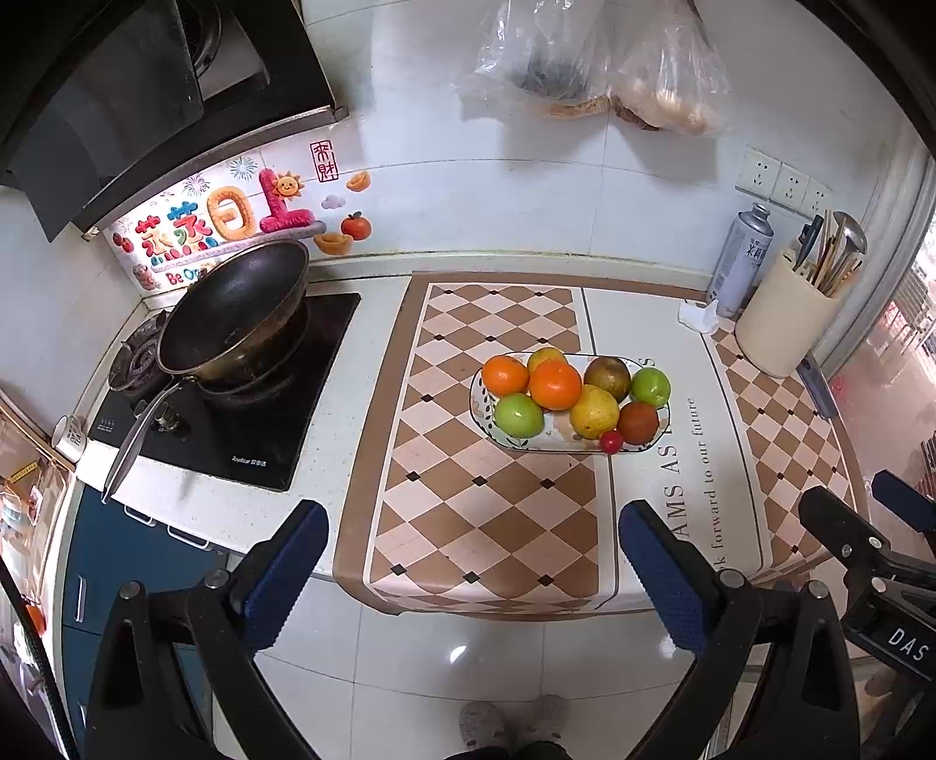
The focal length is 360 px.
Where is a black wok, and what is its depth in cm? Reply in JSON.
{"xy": [233, 315], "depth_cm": 55.0}
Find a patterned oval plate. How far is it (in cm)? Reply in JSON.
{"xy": [480, 409], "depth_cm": 46.9}
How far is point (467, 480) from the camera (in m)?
0.435
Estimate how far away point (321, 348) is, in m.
0.575
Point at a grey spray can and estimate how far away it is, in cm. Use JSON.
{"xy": [742, 257], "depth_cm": 47.8}
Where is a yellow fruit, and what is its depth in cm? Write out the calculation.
Position in the image: (594, 410)
Edge pixels: (582, 438), (607, 392)
Size in the image = sqrt((607 - 582)**2 + (438 - 392)**2) = 52 px
Actual size ~ 6.3 cm
Distance = focal length * actual size / size in the image = 360 * 6.3 / 52 = 43.6 cm
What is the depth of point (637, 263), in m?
0.618
